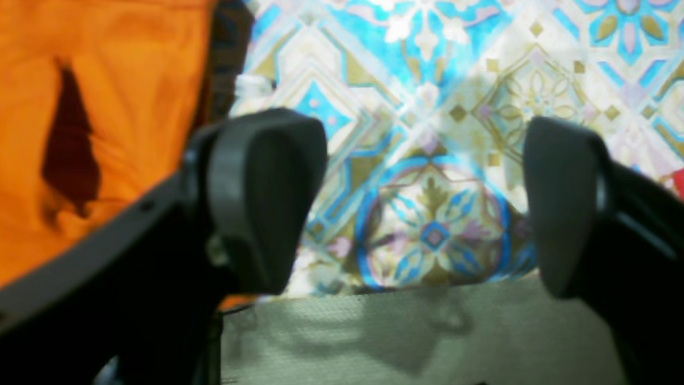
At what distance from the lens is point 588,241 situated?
0.232 ft

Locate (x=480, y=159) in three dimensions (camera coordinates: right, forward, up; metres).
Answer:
(0.078, 0.233, 0.018)

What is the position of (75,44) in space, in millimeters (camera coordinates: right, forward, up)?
(-113, 202, 64)

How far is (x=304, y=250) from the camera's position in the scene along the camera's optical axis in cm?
23.4

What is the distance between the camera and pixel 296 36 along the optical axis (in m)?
0.230

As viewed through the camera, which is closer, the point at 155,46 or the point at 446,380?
the point at 155,46

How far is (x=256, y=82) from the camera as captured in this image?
229mm

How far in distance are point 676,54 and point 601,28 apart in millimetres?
52

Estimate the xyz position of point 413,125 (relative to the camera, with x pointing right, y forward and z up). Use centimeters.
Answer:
(4.0, 23.2, 3.7)

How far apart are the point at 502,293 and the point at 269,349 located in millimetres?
565

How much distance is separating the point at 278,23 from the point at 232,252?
178 millimetres

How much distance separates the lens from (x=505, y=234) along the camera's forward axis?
0.235 metres

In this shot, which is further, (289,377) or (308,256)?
(289,377)

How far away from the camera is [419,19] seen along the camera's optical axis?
229 millimetres

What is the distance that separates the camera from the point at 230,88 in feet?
0.756

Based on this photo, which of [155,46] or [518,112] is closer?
[155,46]

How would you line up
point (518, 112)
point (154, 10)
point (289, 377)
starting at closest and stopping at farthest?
point (154, 10) < point (518, 112) < point (289, 377)

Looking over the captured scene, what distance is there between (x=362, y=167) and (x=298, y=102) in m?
0.048

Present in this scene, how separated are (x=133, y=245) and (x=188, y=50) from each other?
0.141 metres

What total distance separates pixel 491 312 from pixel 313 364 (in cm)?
44.5

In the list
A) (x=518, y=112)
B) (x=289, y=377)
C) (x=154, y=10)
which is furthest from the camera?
(x=289, y=377)

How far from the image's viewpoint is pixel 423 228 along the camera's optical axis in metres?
0.234

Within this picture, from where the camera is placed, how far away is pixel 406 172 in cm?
23.3
